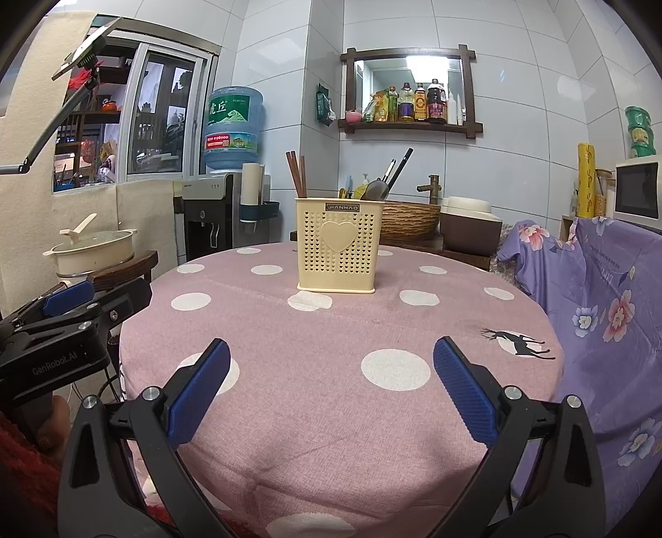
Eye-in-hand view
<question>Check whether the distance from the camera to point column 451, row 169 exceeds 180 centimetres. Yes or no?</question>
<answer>no</answer>
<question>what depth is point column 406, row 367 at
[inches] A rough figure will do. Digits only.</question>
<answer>9</answer>
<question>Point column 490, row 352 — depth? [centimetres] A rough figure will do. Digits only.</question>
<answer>25</answer>
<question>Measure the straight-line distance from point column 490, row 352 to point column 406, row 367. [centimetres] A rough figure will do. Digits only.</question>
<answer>11</answer>
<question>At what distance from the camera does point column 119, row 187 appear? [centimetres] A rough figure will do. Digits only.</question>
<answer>72</answer>
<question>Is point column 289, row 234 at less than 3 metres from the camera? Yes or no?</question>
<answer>yes</answer>
